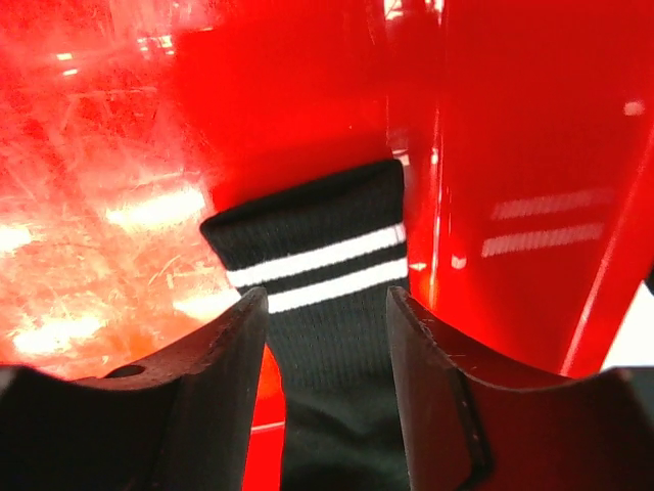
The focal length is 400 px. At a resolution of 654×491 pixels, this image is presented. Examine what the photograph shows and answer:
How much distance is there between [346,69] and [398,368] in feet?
0.32

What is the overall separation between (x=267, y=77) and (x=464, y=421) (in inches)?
4.22

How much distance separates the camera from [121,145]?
12.8 cm

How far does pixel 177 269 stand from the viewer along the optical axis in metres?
0.16

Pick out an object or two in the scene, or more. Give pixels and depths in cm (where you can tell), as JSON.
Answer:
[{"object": "red tray", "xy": [511, 123]}, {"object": "black sock", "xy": [317, 235], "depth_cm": 15.1}]

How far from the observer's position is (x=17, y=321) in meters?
0.16

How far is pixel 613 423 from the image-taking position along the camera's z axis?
0.119ft

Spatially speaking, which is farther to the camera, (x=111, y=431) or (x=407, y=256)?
(x=407, y=256)

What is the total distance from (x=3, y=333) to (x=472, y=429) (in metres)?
0.19

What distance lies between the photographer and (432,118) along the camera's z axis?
0.14m

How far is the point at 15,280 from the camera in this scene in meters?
0.15

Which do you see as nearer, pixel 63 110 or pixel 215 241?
pixel 63 110

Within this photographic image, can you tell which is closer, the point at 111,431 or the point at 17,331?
the point at 111,431

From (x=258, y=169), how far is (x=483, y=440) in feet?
0.36

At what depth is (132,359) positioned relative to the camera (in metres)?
0.18

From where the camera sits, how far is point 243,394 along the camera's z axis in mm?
109

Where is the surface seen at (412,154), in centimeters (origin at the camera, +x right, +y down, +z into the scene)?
(3.0, -3.4, 14.4)

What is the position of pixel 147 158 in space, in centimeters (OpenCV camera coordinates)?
(-6.0, -3.0, 13.1)
